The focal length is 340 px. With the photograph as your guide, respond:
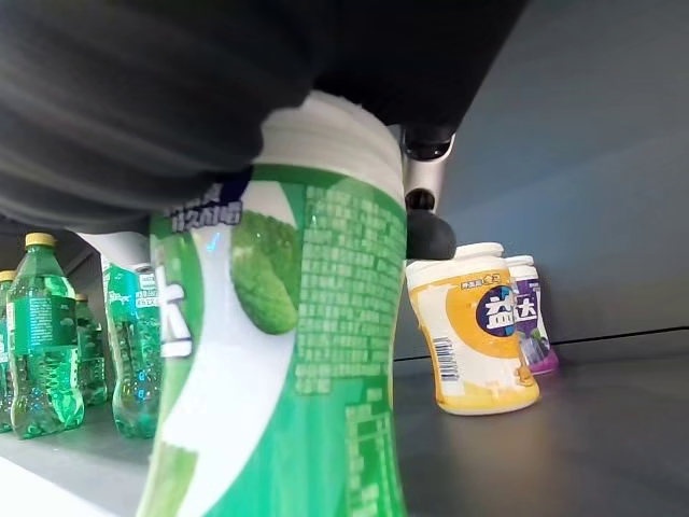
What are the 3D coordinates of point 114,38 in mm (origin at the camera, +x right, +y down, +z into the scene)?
(-28, -32, 45)

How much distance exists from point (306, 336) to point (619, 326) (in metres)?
0.33

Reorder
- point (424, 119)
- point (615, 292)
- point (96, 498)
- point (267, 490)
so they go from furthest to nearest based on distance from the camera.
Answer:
point (615, 292) → point (96, 498) → point (424, 119) → point (267, 490)

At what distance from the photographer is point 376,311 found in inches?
2.80

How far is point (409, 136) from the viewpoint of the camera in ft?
0.29

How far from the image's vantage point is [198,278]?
6.4 cm

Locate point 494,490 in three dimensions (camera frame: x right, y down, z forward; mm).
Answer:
(48, 62, 97)

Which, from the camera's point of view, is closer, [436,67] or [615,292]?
[436,67]

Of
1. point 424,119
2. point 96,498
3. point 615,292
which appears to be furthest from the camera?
point 615,292

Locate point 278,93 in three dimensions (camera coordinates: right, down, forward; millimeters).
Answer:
(-8, -31, 57)

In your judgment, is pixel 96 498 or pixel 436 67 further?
pixel 96 498

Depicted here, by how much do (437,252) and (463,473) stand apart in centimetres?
7.4

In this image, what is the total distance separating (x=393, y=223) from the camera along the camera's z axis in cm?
7.4

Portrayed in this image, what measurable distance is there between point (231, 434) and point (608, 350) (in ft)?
1.10

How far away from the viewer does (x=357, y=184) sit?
0.07 m

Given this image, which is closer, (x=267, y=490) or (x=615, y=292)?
(x=267, y=490)

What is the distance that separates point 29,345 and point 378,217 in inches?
15.42

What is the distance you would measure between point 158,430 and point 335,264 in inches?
1.98

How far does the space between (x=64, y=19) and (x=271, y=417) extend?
64 mm

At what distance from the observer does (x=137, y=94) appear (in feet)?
0.17

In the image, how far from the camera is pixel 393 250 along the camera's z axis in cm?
7.5

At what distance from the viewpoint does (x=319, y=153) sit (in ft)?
0.21

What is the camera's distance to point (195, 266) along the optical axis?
0.06m
